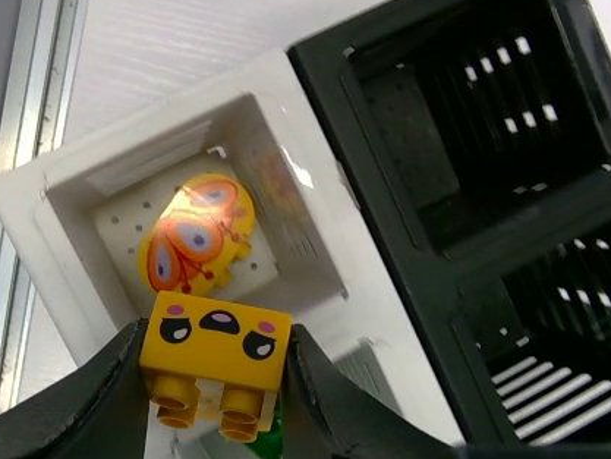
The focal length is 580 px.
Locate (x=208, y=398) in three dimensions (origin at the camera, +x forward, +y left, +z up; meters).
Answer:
(0.129, 0.022, -0.039)

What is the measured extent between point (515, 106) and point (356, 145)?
0.093m

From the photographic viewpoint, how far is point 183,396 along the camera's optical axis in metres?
0.121

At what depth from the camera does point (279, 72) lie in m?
0.193

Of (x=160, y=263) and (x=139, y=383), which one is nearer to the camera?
(x=139, y=383)

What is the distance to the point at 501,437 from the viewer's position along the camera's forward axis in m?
0.208

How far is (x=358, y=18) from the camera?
19.9 cm

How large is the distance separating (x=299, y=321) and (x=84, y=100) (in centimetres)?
18.7

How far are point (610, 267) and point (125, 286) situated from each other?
0.697 ft

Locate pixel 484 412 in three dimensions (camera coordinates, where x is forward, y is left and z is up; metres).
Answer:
(0.207, -0.063, -0.065)

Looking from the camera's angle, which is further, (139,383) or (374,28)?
(374,28)

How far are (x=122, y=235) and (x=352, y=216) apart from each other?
5.21 inches

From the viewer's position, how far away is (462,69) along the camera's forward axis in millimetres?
277

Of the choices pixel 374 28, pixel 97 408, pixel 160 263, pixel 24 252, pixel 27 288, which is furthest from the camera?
pixel 27 288

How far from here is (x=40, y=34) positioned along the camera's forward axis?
312mm

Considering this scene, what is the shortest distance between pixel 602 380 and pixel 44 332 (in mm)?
272

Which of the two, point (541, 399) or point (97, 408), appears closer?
point (97, 408)

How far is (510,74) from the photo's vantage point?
0.815ft

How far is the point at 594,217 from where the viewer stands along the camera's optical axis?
0.714 ft

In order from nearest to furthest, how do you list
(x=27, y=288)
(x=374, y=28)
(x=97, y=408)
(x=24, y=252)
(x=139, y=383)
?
(x=97, y=408)
(x=139, y=383)
(x=24, y=252)
(x=374, y=28)
(x=27, y=288)

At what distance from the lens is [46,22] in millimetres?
312

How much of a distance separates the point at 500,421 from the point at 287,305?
8.6 centimetres

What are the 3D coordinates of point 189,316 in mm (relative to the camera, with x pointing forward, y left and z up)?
(129, 27, -20)
